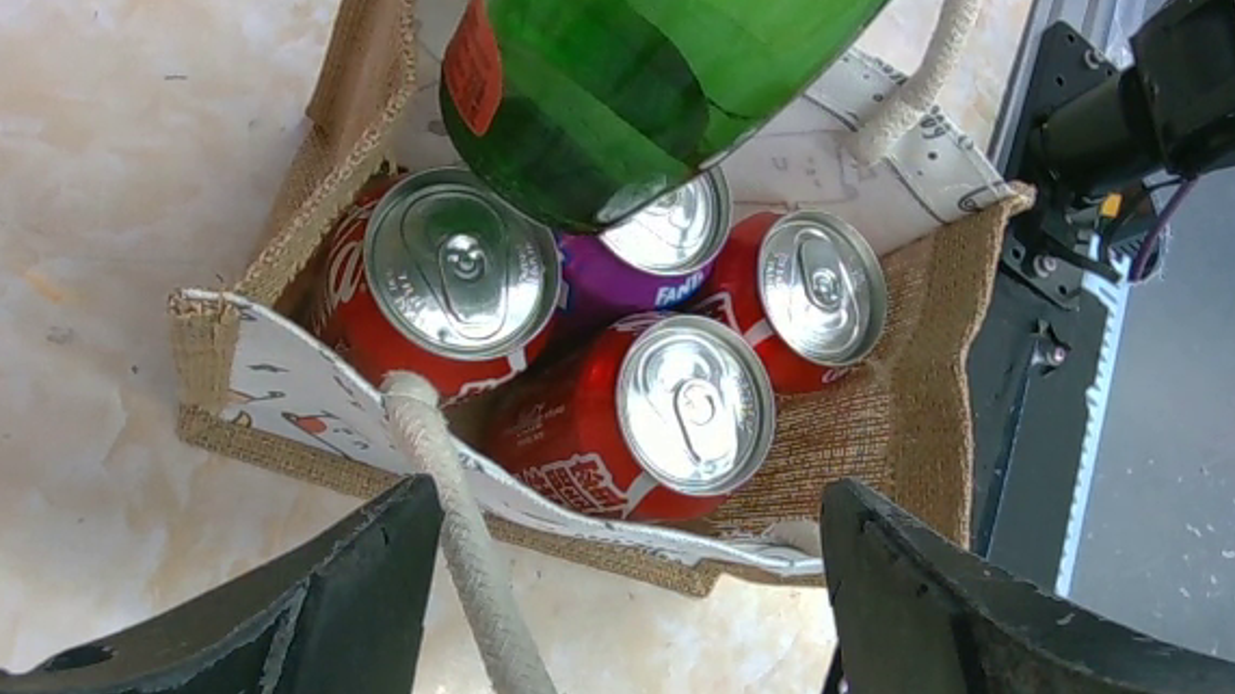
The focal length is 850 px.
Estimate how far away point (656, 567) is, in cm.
35.7
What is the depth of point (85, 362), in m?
0.282
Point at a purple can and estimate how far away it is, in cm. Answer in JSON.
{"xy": [645, 262], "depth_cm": 25.1}
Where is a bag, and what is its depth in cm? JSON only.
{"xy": [271, 401], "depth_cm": 22.2}
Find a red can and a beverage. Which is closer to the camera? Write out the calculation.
Red can: pixel (645, 424), depth: about 23.9 cm
Beverage: pixel (799, 284), depth: about 27.2 cm
Depths: 23.9 < 27.2
Closer to the camera: red can
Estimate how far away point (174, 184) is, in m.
0.304
